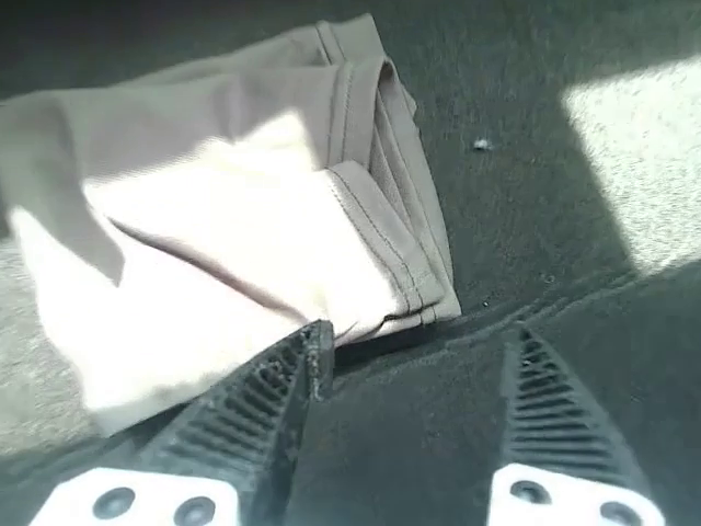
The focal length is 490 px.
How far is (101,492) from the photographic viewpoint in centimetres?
7.5

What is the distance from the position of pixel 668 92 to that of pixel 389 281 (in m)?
0.200

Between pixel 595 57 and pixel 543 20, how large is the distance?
35mm

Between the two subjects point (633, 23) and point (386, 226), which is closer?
point (386, 226)

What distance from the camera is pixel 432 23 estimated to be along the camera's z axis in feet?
0.870

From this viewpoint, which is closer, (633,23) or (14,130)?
(14,130)

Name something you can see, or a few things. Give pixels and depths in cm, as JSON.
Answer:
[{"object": "folded tan shirt", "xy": [219, 240], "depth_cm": 21.7}]

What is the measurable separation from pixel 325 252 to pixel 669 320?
0.610 ft

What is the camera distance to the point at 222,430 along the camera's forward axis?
9.3 cm

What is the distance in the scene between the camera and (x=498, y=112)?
0.264 metres

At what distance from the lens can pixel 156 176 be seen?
22.2 cm

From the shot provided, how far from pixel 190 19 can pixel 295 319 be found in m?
0.161

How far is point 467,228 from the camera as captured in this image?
255 mm

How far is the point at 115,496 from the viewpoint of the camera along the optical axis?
0.076m

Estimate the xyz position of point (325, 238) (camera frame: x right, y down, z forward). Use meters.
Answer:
(-0.016, -0.011, 0.219)

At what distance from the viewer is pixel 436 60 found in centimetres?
26.3

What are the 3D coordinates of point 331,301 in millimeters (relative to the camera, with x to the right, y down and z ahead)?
(-13, 17, 215)
